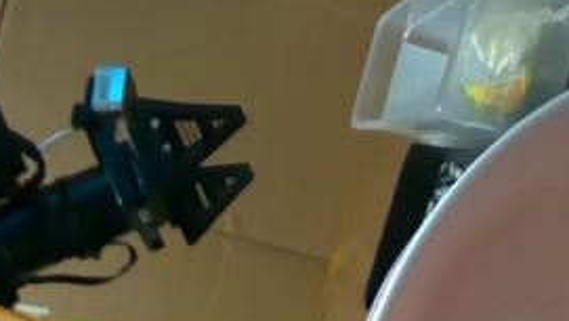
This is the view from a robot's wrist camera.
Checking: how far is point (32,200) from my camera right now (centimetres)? ~48.4 cm
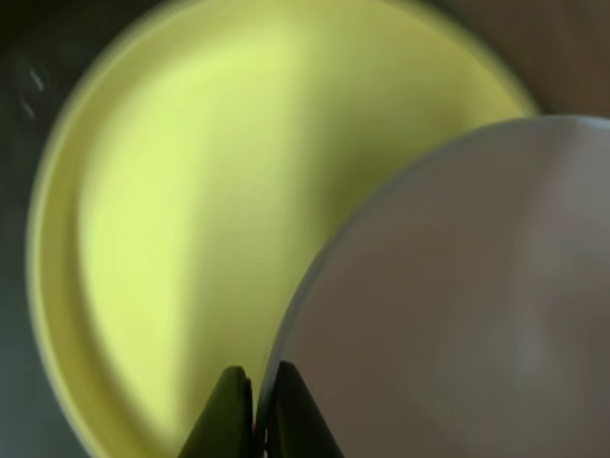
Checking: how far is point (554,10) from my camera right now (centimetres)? ~25.8 cm
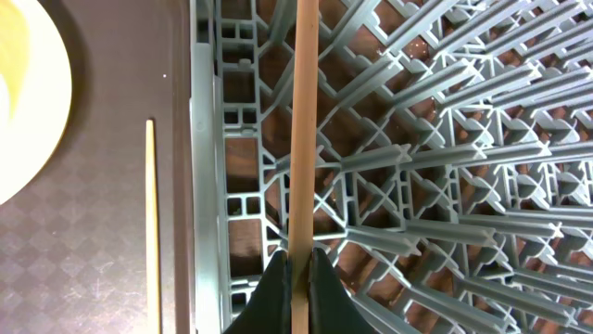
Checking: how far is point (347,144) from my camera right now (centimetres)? ~25.4 cm
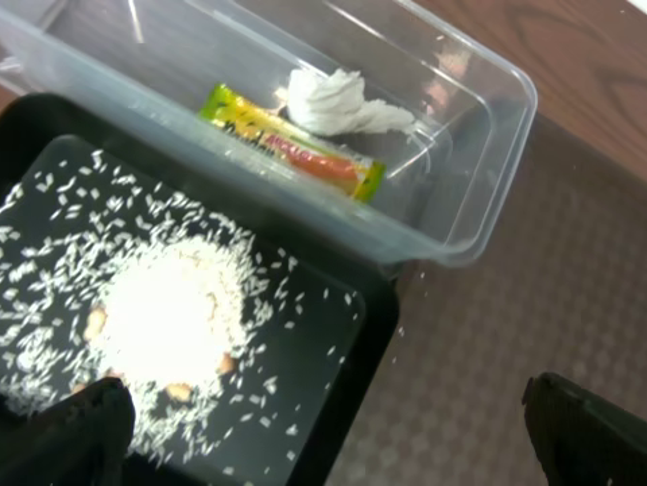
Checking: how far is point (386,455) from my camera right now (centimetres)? ~30.6 cm
